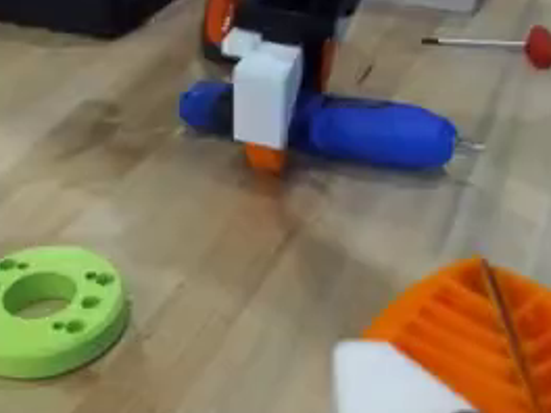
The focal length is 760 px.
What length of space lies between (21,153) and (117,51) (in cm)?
19.7

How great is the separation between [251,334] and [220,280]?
0.163 ft

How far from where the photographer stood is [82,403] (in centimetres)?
36.8

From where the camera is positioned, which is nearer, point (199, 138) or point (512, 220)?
point (512, 220)

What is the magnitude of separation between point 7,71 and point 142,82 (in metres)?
0.122

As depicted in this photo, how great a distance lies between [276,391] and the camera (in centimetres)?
37.5

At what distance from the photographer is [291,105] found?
0.497 metres

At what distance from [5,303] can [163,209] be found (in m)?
0.135

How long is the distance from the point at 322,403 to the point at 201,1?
578mm

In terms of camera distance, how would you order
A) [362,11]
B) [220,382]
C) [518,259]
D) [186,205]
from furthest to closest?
1. [362,11]
2. [186,205]
3. [518,259]
4. [220,382]

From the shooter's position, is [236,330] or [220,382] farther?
[236,330]

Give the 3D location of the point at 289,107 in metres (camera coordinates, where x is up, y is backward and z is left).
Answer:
(0.063, -0.492, -0.009)

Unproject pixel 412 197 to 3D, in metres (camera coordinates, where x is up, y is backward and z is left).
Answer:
(0.006, -0.525, -0.095)

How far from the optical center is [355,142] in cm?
53.8

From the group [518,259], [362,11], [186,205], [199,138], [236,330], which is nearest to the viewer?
[236,330]

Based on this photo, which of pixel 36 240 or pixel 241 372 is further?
pixel 36 240

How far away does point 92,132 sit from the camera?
0.596 m

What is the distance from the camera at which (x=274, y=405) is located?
1.204 feet

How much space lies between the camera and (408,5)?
2.752 ft

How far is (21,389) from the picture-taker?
376 millimetres

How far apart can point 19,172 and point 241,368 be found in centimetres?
25.0

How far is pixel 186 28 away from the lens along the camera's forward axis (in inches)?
30.56

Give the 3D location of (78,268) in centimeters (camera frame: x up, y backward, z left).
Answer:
(-3.4, -42.2, 10.9)
